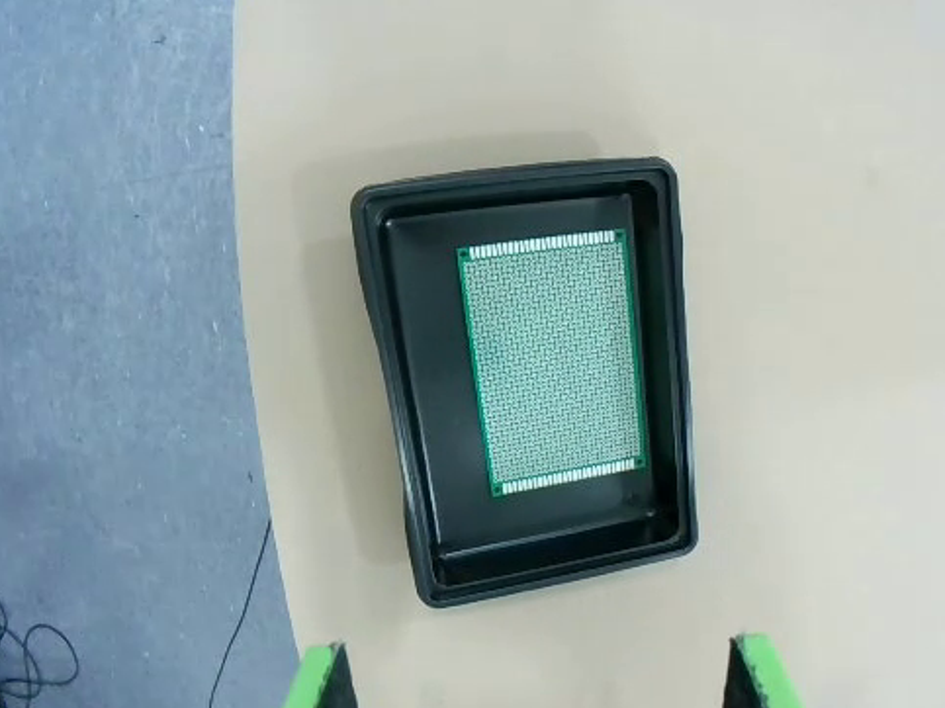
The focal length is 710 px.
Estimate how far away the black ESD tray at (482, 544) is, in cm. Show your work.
Real size ≈ 13.1 cm
Opposite edges: (390, 398), (684, 358)
Size in the image = √((684 − 390)² + (398 − 358)²) = 297 px
Distance = focal length × real size ÷ size in the image = 710 × 13.1 ÷ 297 = 31.3 cm
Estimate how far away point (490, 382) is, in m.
0.325
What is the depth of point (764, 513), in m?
0.386
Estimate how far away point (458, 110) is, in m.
0.291
